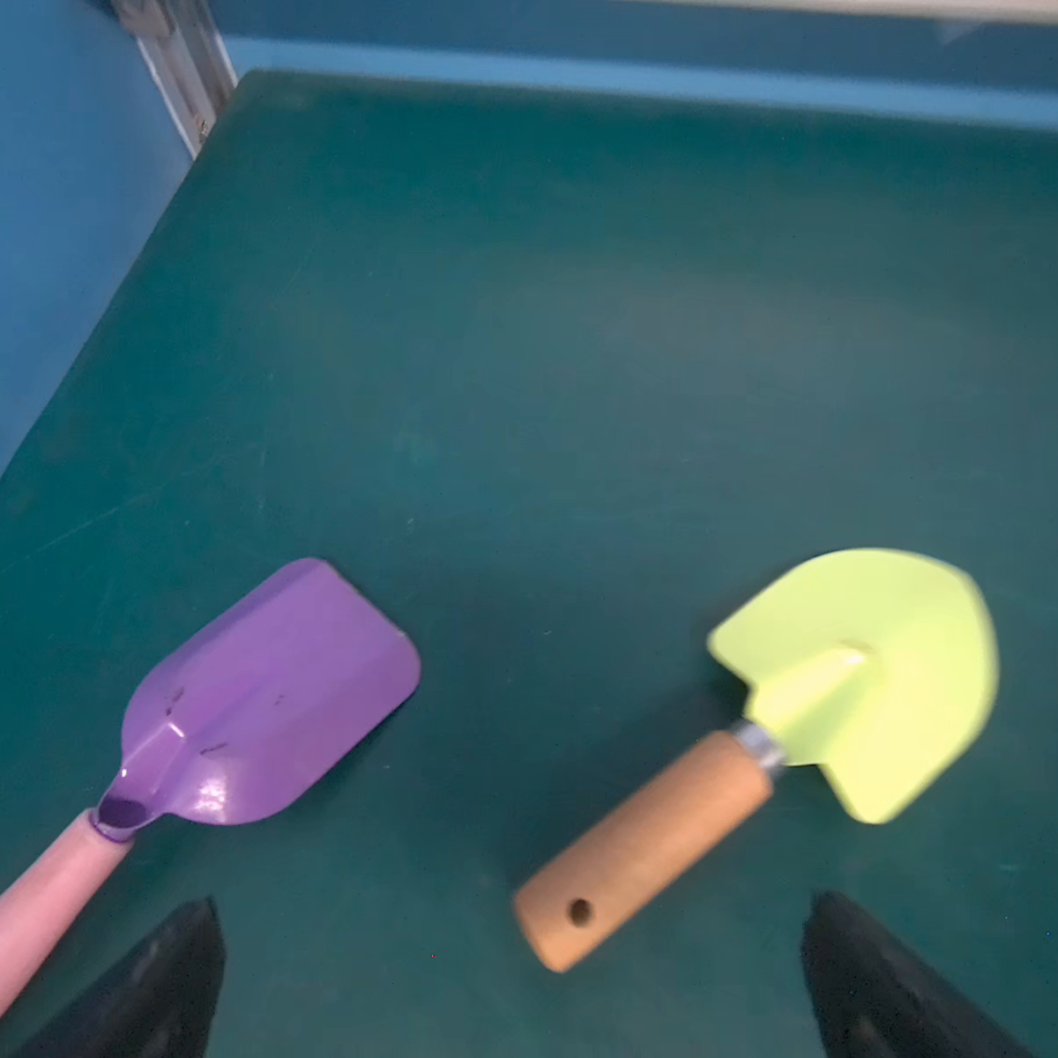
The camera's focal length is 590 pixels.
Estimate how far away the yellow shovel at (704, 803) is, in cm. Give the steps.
True span ≈ 19.1 cm
Edge pixels: (531, 943), (974, 586)
Apparent span = √((974 - 531)² + (943 - 586)²) = 569 px
Distance = focal length × true span / apparent span = 590 × 19.1 / 569 = 19.8 cm
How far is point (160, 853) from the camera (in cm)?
19.7
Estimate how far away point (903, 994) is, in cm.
7.0
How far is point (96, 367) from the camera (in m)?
0.286
